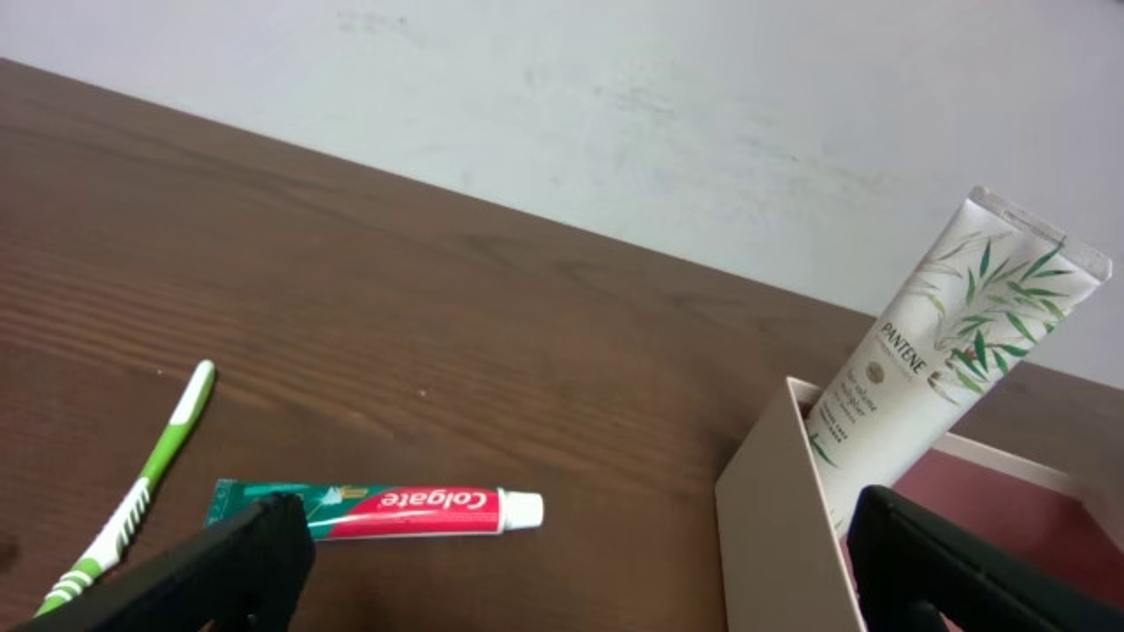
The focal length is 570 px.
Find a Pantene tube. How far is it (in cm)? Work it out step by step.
Location: (1005, 274)
Edge pixels: (813, 452), (1049, 225)
Apparent size = sqrt((1049 - 813)^2 + (452 - 225)^2) = 327 px
Physical size: about 13.0 cm
Distance = focal length * physical size / apparent size = 570 * 13.0 / 327 = 22.7 cm
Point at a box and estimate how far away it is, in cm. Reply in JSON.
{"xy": [791, 594], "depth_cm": 24.0}
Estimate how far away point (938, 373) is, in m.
0.22
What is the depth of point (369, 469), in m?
0.29
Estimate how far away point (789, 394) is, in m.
0.29
